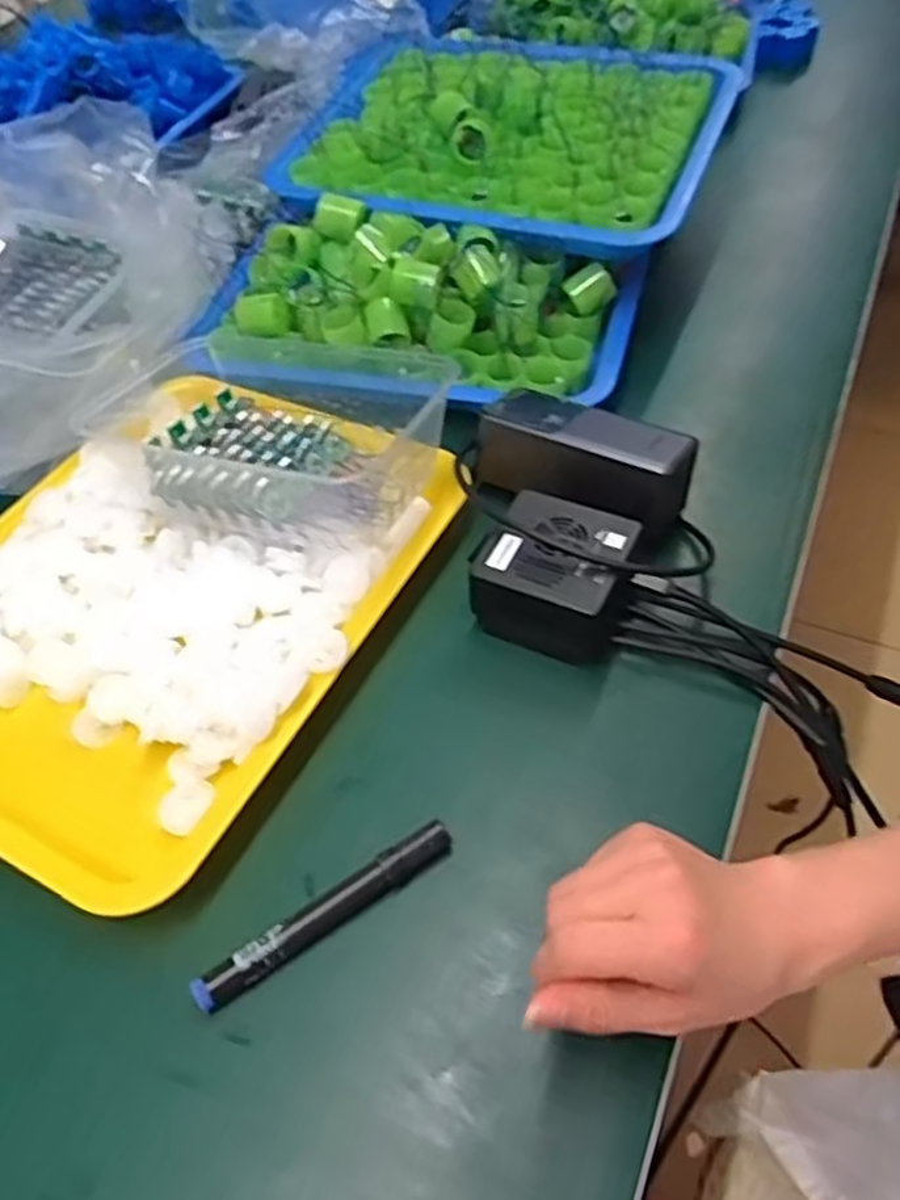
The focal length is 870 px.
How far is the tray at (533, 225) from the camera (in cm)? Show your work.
Opposite edges: (293, 140), (706, 170)
Real size parallel to the image plane ≈ 33.3 cm
Apparent size = sqrt((706 - 293)^2 + (170 - 140)^2) = 414 px
Depth = focal length * real size / apparent size = 870 * 33.3 / 414 = 70.0 cm
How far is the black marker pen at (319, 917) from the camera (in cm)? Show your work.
Opposite edges: (195, 1003), (447, 832)
Real size parallel to the image plane ≈ 14.0 cm
Apparent size = sqrt((447 - 195)^2 + (1003 - 832)^2) = 305 px
Depth = focal length * real size / apparent size = 870 * 14.0 / 305 = 39.9 cm
